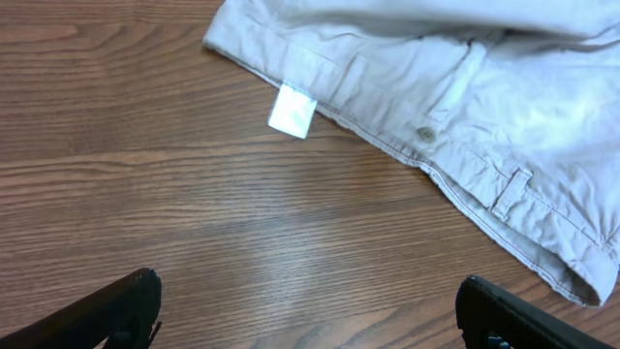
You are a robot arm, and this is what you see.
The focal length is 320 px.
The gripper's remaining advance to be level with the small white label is 8.8 inches.
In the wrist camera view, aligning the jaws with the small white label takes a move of 0.5 inches left and 0.0 inches up.
